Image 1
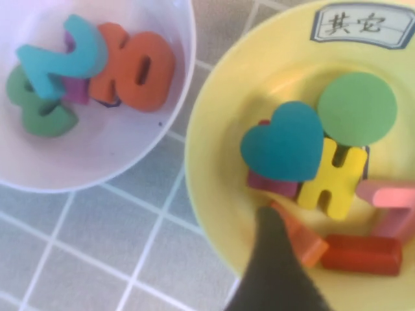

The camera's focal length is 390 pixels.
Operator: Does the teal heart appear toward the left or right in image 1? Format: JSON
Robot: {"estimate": "right"}
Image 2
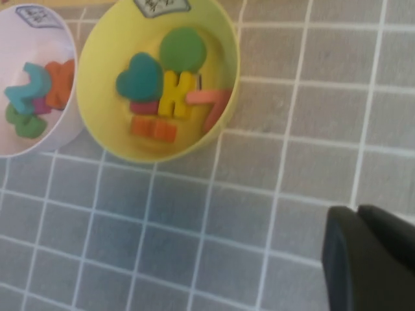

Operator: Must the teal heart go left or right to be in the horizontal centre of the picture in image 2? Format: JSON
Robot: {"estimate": "right"}
